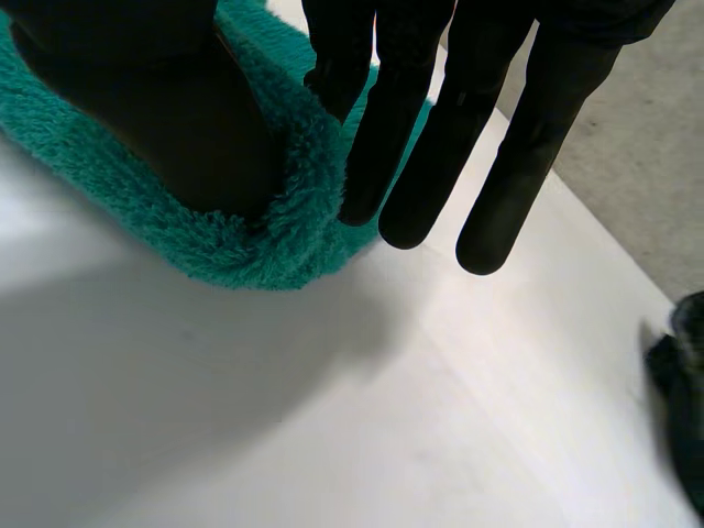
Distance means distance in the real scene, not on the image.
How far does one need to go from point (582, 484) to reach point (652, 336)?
0.928 feet

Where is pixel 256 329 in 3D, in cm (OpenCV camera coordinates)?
(-3.0, 2.3, 14.3)

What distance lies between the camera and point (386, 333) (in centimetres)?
18.0

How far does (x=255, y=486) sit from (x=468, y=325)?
5.57 inches

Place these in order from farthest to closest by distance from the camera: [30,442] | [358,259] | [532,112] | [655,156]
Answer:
1. [655,156]
2. [358,259]
3. [532,112]
4. [30,442]

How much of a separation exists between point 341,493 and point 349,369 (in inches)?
1.66

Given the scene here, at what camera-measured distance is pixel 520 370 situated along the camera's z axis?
228mm

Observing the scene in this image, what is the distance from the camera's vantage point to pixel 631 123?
1.886 feet

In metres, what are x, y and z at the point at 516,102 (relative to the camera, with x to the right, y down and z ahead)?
(0.252, -0.236, 0.646)

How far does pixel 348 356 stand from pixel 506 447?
84 mm

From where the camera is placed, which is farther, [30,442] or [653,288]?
[653,288]

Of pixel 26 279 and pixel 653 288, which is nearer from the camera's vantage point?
pixel 26 279

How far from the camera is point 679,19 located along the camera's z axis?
0.525 metres

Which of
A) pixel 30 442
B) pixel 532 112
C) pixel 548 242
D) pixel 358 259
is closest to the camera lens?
pixel 30 442

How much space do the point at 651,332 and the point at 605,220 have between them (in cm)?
24.5

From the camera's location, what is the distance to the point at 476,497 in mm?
156

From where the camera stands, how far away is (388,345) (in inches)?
6.95

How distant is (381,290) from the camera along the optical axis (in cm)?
19.5

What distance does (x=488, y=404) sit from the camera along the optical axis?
0.635ft

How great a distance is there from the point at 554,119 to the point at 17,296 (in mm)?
147

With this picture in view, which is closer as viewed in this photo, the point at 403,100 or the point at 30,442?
the point at 30,442

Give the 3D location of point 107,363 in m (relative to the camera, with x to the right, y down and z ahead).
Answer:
(-0.062, 0.027, 0.111)

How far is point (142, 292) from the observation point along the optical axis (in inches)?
5.01
